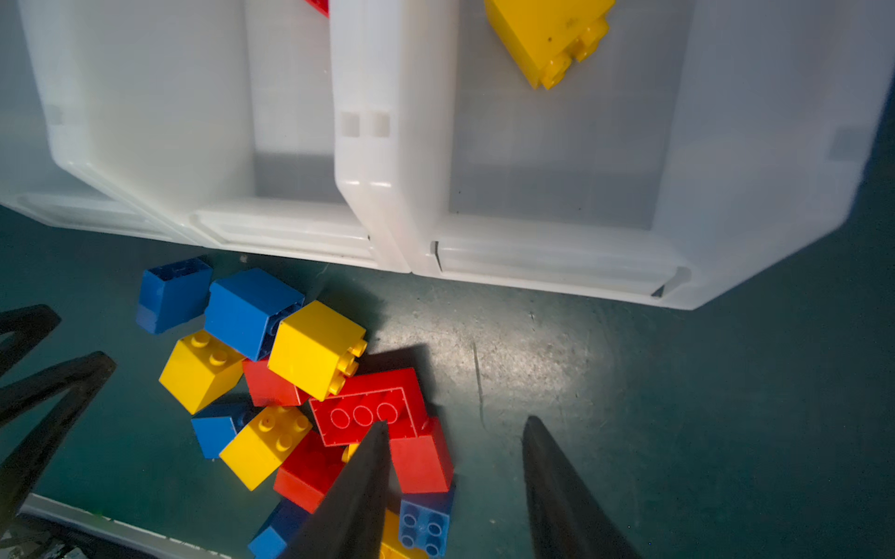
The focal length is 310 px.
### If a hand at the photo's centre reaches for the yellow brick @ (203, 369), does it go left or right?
left

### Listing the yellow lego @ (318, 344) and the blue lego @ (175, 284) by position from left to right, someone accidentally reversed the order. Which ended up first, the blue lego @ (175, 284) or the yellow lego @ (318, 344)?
the yellow lego

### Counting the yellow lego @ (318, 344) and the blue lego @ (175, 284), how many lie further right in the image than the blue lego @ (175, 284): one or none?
one

